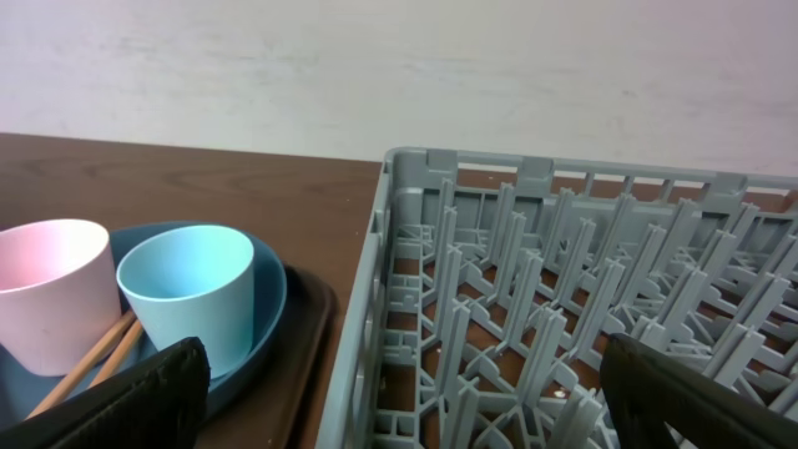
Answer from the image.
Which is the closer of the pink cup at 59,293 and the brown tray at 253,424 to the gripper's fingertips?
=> The brown tray.
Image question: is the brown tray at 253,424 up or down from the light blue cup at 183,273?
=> Down.
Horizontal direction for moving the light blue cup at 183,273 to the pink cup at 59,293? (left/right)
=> Left.
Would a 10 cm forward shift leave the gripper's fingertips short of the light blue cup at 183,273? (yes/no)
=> Yes.
